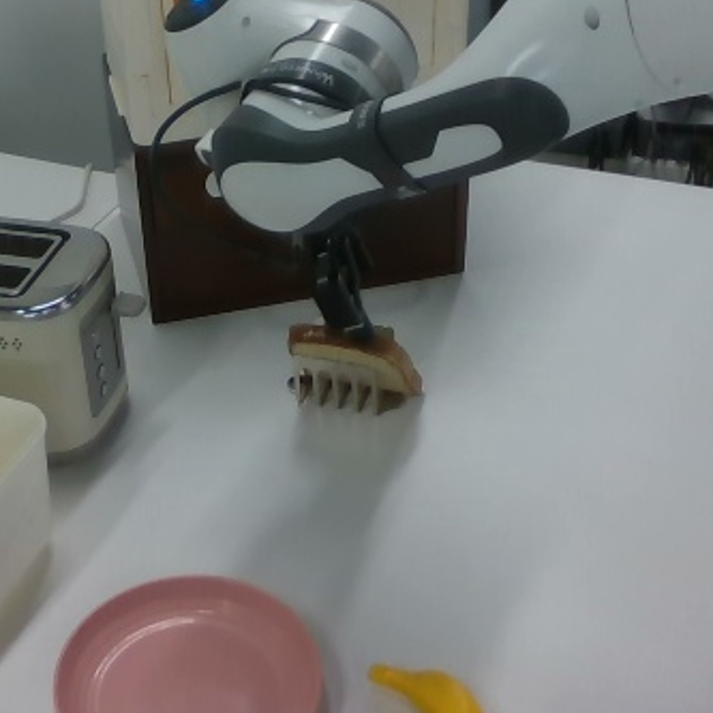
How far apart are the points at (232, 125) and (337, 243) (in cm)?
23.3
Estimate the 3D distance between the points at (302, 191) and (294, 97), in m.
0.065
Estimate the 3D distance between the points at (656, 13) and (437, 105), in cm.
13.1
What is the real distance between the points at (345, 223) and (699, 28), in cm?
41.3
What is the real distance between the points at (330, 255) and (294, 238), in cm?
3.3
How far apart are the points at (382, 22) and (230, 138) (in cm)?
13.9
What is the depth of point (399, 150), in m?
0.791
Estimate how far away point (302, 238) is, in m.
1.055
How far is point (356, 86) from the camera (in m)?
0.874
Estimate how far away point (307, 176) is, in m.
0.838
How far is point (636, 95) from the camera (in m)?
0.727
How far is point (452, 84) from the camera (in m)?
0.758
